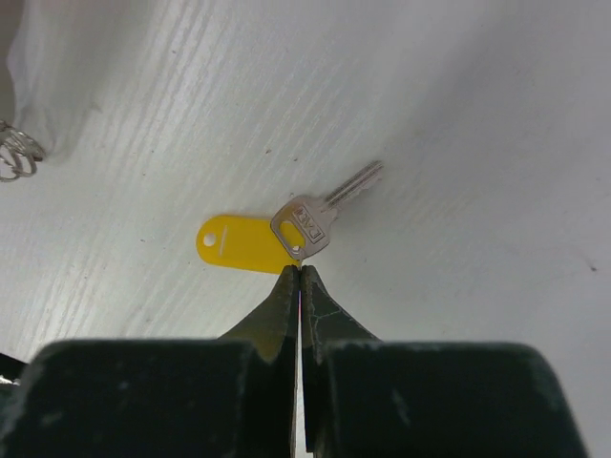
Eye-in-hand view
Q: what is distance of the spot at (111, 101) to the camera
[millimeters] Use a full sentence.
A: The z-distance from the camera to the spot at (111, 101) is 144 mm.
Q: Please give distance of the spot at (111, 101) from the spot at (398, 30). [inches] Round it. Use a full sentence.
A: The direct distance between the spot at (111, 101) and the spot at (398, 30) works out to 4 in.
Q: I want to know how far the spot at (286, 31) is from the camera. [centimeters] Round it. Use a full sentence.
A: Relative to the camera, the spot at (286, 31) sits at a depth of 13 cm.
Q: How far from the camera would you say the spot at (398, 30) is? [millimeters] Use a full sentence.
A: From where the picture was taken, the spot at (398, 30) is about 133 mm away.
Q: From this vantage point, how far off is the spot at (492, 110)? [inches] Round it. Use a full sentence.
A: In camera coordinates, the spot at (492, 110) has a depth of 6 in.
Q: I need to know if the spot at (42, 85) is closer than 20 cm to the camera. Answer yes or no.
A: yes
